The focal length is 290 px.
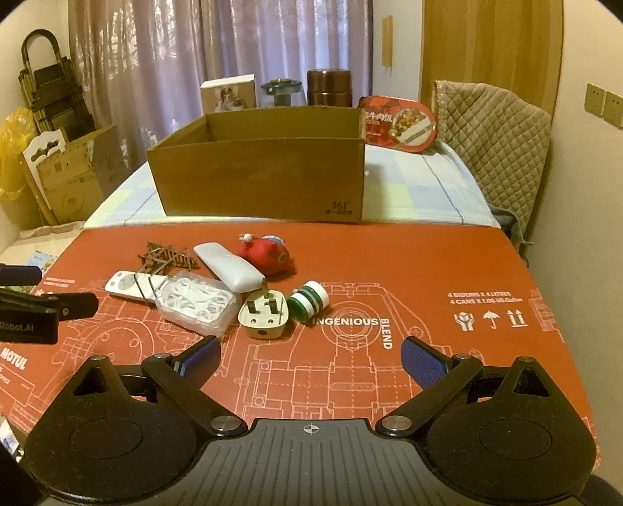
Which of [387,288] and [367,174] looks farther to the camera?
[367,174]

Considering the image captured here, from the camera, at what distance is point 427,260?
0.354 metres

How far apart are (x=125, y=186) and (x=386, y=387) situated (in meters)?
0.690

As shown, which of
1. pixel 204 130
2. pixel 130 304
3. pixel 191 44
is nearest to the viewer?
pixel 130 304

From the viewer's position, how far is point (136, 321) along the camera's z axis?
293 mm

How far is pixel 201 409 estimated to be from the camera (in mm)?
62

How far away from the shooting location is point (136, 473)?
0.118ft

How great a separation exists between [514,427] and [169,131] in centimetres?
191.8

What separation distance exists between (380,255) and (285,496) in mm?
344

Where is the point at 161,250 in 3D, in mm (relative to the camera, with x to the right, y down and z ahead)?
(-201, -25, 354)

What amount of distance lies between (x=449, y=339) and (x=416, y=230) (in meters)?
0.190

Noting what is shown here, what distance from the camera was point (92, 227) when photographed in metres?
0.458

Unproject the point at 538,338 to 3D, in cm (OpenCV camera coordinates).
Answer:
(25.5, 7.8, 24.7)

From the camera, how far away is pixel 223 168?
0.381m

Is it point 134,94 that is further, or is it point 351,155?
point 134,94

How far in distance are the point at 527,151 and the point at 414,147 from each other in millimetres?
404

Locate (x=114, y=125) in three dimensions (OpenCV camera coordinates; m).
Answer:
(-0.899, -0.654, 0.985)

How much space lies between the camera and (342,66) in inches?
49.22

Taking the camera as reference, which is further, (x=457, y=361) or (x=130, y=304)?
(x=130, y=304)

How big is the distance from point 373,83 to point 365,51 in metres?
0.186

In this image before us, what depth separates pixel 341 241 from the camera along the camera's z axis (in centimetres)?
39.0

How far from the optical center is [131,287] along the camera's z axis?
1.026ft

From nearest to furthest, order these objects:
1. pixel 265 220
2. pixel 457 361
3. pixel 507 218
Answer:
pixel 457 361
pixel 265 220
pixel 507 218
